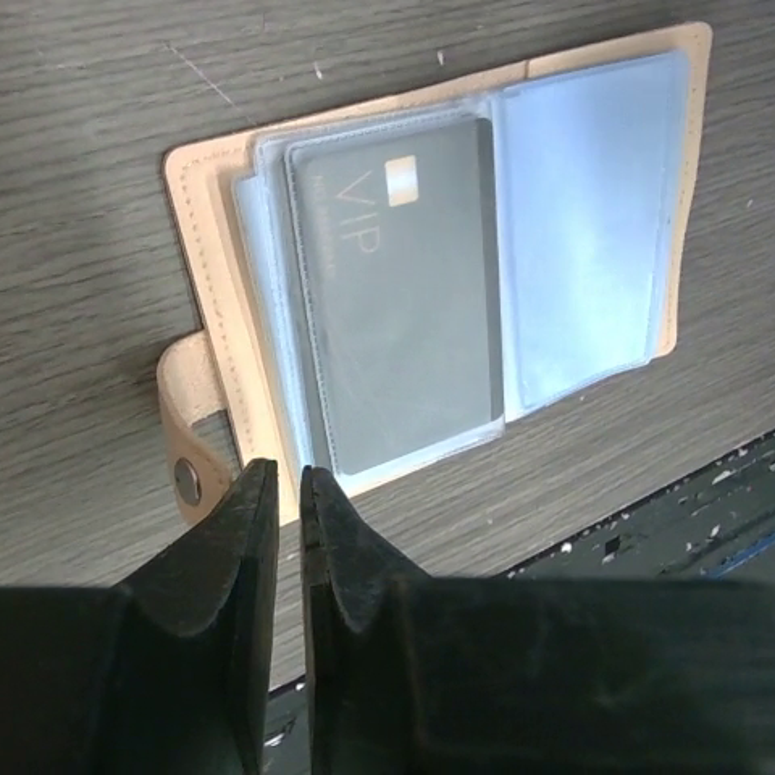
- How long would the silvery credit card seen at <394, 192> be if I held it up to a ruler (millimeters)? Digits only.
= 86
